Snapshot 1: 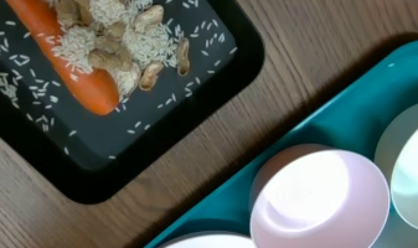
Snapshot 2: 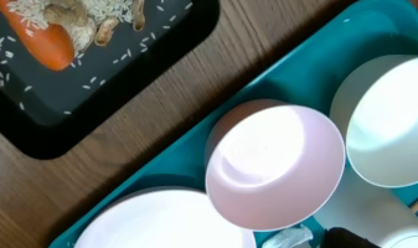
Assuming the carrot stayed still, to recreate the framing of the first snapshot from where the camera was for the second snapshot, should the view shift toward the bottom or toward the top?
toward the top

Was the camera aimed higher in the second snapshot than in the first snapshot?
no

